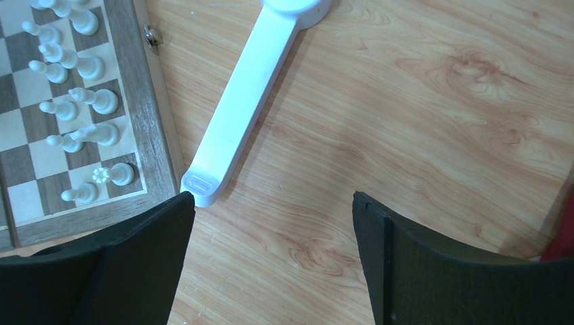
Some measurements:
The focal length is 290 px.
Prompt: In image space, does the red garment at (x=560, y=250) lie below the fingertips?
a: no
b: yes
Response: b

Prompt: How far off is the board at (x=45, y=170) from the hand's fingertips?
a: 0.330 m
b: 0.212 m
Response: b

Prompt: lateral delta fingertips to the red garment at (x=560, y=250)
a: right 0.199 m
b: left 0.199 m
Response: a

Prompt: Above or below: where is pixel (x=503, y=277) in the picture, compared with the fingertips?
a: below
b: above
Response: a

